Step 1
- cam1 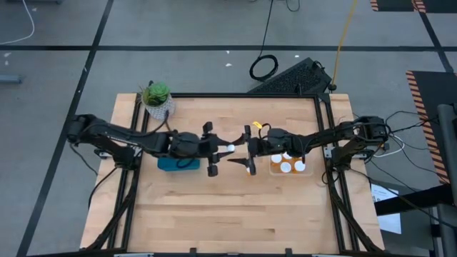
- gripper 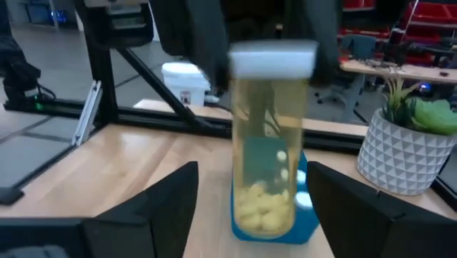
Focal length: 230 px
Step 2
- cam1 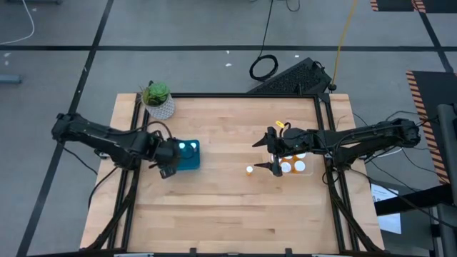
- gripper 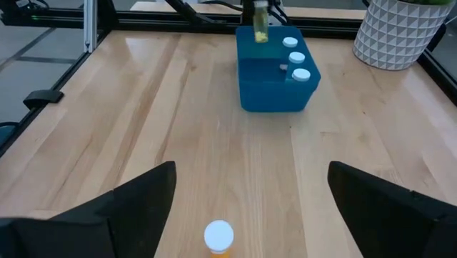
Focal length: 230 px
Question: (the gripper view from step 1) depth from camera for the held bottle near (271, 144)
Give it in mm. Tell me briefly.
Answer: It's roughly 73 millimeters from the lens.

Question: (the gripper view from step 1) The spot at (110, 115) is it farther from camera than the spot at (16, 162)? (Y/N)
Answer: Y

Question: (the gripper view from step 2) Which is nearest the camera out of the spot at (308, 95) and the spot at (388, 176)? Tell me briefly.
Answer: The spot at (388, 176), by the look of it.

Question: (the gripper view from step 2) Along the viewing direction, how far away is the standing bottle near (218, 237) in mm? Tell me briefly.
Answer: Roughly 201 millimeters.

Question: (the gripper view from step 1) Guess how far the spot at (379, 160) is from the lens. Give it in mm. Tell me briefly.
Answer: It's 426 millimeters away.

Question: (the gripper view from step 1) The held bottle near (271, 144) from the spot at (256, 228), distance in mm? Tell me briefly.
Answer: It comes to 32 millimeters.

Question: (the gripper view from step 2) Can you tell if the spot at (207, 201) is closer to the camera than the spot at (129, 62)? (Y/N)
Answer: Y

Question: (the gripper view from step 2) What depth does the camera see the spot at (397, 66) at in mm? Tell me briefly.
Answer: It's 465 millimeters away.

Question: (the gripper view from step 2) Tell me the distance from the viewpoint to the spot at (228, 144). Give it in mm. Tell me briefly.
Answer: Somewhere near 344 millimeters.

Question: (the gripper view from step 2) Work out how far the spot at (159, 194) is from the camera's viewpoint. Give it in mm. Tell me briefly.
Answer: Close to 87 millimeters.

